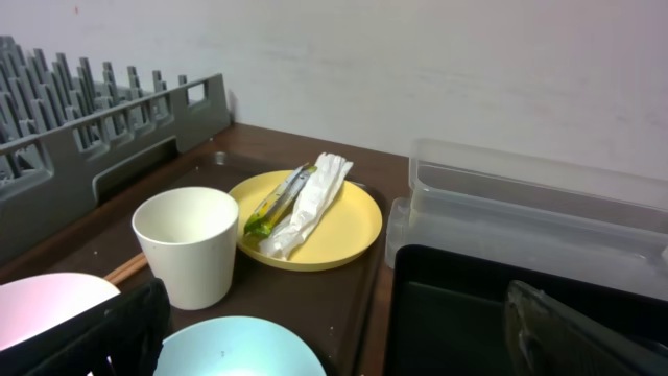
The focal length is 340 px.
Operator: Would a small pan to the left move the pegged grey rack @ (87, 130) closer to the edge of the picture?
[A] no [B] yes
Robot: A
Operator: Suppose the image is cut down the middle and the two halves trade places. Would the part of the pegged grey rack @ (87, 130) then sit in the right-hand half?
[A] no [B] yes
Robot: B
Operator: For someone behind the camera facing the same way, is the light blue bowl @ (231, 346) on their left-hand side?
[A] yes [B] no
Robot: A
